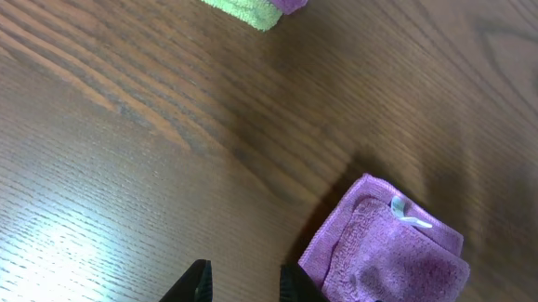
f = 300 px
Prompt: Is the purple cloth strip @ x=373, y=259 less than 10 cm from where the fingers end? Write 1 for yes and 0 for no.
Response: 0

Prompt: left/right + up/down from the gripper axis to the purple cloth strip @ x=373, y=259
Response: right: 11.3 cm, down: 11.2 cm

